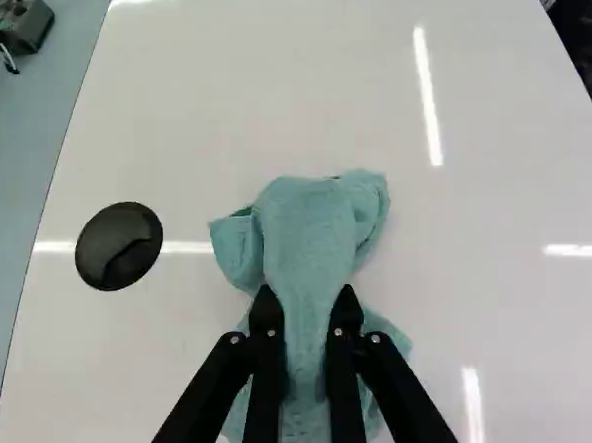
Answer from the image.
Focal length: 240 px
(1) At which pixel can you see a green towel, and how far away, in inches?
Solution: (312,223), 5.3 inches
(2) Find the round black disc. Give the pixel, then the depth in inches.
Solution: (118,244), 9.2 inches
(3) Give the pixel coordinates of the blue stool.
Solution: The camera can't see the blue stool from here.
